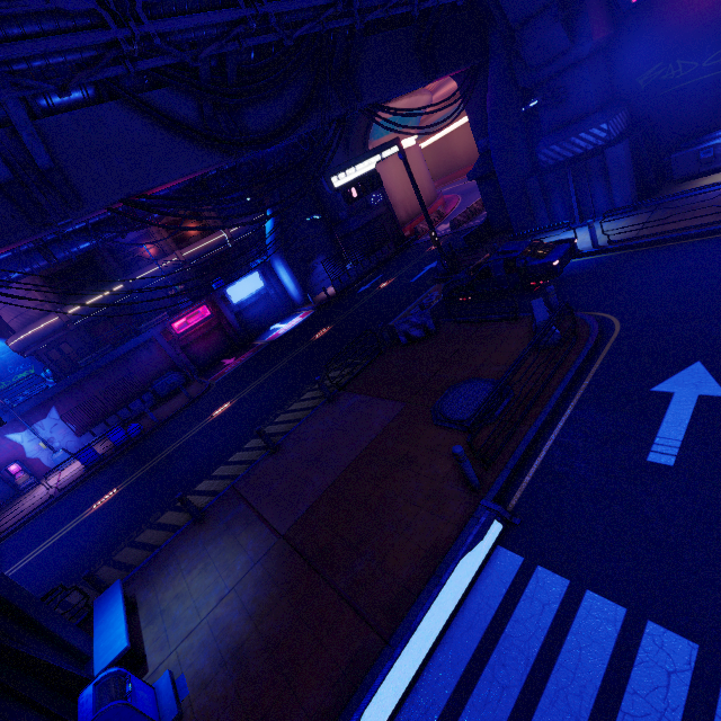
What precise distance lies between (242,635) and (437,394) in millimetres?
7191

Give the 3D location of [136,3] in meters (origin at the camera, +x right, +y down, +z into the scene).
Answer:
(-3.62, -5.77, 5.84)

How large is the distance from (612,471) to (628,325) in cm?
500

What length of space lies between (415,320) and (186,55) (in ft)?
33.3

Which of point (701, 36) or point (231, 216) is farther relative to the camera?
point (701, 36)

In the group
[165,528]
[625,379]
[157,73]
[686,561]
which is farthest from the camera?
[165,528]

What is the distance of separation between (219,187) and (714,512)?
93.5ft

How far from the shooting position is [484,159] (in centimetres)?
2048

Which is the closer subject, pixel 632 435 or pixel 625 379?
pixel 632 435

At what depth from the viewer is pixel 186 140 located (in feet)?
32.1

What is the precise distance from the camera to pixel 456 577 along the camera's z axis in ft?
19.5

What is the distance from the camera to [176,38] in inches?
254

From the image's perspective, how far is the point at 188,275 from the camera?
110ft

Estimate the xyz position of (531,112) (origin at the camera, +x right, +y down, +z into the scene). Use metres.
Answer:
(8.42, -12.25, 17.78)

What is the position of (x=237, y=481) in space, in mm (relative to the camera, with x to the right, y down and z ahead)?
(-4013, 3939, 11727)

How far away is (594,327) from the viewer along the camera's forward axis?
977 centimetres

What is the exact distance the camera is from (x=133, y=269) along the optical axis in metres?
31.2

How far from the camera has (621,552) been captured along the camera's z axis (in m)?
5.28

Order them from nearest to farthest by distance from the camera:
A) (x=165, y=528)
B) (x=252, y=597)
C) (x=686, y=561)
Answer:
(x=686, y=561) < (x=252, y=597) < (x=165, y=528)

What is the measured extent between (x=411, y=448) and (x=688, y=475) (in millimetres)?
5172

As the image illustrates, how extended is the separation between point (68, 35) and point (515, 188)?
1761 cm

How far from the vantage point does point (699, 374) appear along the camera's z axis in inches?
284

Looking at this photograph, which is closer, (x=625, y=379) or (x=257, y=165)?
(x=625, y=379)
